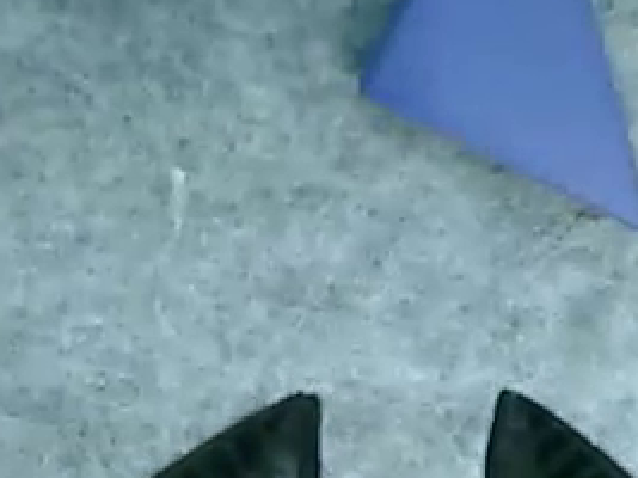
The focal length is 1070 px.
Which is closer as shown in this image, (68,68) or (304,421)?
(304,421)

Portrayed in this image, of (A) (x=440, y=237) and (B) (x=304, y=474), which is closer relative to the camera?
(B) (x=304, y=474)

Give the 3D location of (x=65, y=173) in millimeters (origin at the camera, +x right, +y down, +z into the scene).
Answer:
(-39, -10, 168)

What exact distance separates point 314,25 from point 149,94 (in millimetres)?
27

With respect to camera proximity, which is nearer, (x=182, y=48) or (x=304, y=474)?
(x=304, y=474)

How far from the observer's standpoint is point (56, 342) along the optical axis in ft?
0.579

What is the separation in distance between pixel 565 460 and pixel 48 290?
0.301ft

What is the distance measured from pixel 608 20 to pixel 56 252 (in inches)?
3.63

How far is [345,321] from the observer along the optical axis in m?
0.174

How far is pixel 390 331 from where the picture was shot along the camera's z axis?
17.4 cm

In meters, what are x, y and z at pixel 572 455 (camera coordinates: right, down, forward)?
(0.028, 0.024, 0.117)

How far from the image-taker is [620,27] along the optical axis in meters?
0.159

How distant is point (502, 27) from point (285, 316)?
2.27 inches

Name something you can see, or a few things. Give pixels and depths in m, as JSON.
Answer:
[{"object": "dark blue triangle", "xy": [512, 39], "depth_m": 0.151}]

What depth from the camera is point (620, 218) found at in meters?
0.159

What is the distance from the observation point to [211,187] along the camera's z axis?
0.551 feet

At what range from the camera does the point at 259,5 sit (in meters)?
0.160

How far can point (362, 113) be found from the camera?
16.4 cm
